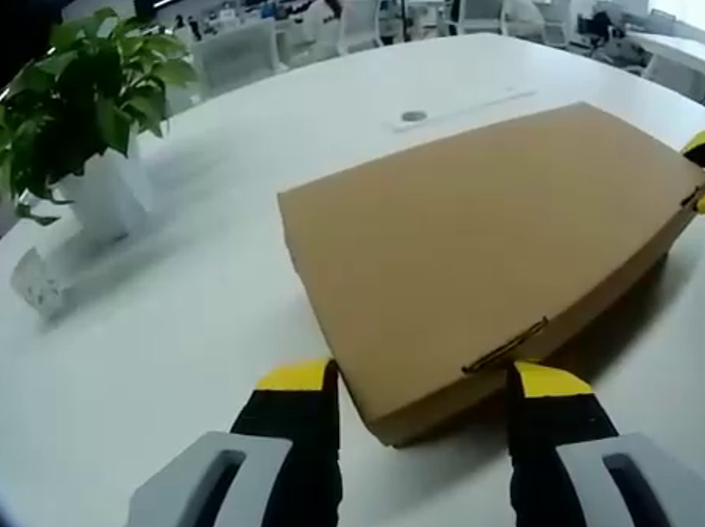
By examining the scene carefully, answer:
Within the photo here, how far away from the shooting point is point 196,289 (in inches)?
11.92

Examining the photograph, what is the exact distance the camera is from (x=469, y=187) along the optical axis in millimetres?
178

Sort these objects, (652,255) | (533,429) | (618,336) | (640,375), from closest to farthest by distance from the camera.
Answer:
(533,429) → (652,255) → (640,375) → (618,336)

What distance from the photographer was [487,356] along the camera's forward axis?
0.113 meters

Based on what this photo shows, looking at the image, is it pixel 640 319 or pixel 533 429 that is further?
pixel 640 319

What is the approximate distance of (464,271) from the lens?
0.141 m

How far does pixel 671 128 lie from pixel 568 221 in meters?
0.511

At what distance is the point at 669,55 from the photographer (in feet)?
3.093

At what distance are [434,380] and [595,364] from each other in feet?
0.480

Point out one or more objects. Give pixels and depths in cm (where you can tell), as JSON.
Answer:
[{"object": "brown cardboard shoe box", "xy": [491, 252], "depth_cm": 14.4}, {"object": "potted plant", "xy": [69, 112]}, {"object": "round white tabletop", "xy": [156, 330], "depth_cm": 27.7}]

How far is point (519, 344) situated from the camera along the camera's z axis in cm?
11.4

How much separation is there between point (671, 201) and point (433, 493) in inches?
9.07

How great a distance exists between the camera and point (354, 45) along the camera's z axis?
2.182 metres

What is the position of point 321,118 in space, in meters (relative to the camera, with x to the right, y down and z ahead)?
(-0.060, -0.241, 0.521)

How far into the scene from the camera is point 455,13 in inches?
90.53

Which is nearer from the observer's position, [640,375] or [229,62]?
[640,375]

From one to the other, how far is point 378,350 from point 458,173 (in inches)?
4.79

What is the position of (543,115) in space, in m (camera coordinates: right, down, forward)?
(0.156, -0.122, 0.221)
